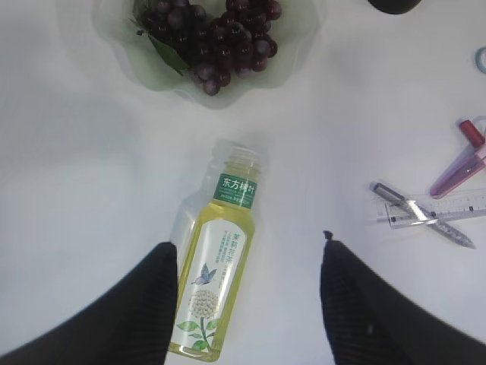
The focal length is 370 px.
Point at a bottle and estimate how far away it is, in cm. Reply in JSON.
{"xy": [213, 265], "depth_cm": 34.8}
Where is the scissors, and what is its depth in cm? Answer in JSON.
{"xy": [481, 52], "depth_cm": 46.1}
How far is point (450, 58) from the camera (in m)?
0.46
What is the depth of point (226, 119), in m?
0.43
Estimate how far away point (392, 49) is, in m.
0.45
